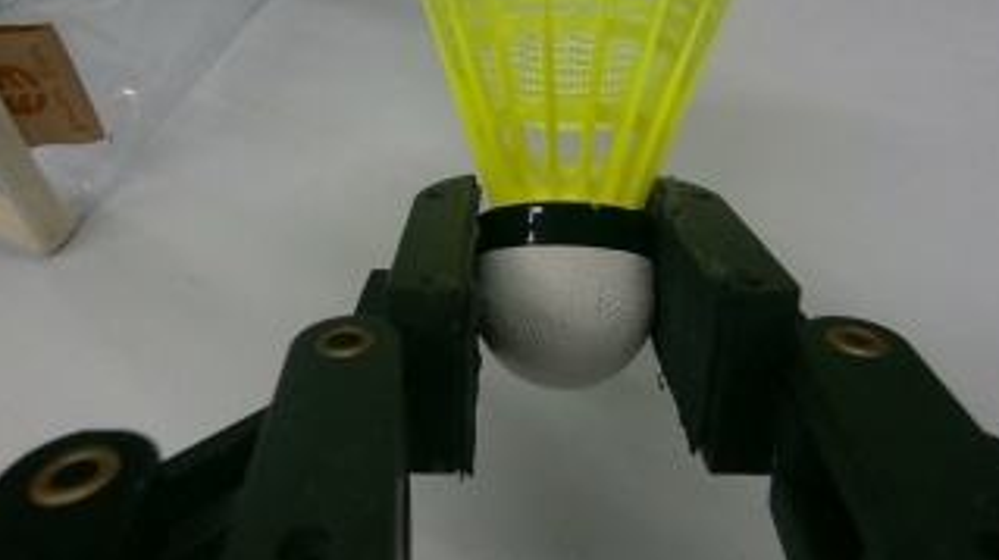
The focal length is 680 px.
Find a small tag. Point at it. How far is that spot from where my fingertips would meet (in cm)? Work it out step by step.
Where the fingertips would meet: at (559, 232), depth: about 11.2 cm
Small tag: at (26, 57), depth: about 14.9 cm
Ahead = object depth - fingertip depth = 14.9 - 11.2 = 3.7 cm
Right of the fingertips: about -11.5 cm
Down from the fingertips: about -3.6 cm
Distance = sqrt(ahead^2 + right^2 + down^2) = sqrt(3.7^2 + (-11.5)^2 + (-3.6)^2) = 12.6 cm
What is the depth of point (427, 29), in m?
0.205
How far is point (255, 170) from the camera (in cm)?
18.4
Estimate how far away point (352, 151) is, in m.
0.184
